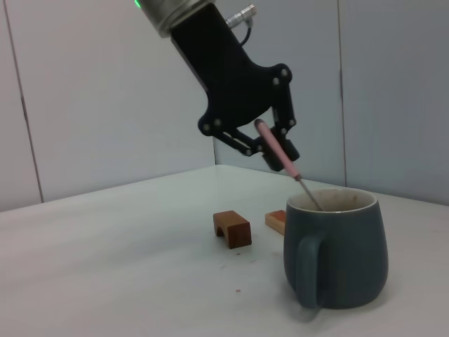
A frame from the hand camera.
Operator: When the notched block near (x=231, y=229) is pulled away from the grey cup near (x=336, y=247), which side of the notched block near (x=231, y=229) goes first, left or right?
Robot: left
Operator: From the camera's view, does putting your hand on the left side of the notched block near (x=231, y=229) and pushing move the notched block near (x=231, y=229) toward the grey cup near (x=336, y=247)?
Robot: yes
